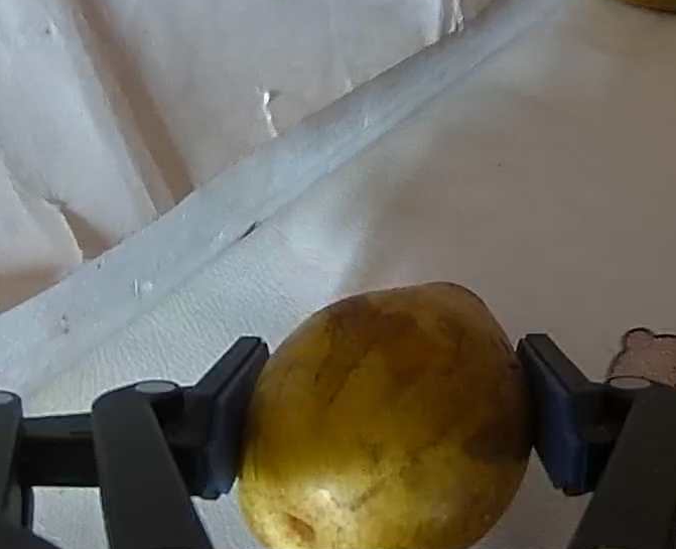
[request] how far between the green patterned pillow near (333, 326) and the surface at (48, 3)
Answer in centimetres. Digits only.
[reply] Not in this picture
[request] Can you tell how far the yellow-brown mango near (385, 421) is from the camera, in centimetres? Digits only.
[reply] 11.0
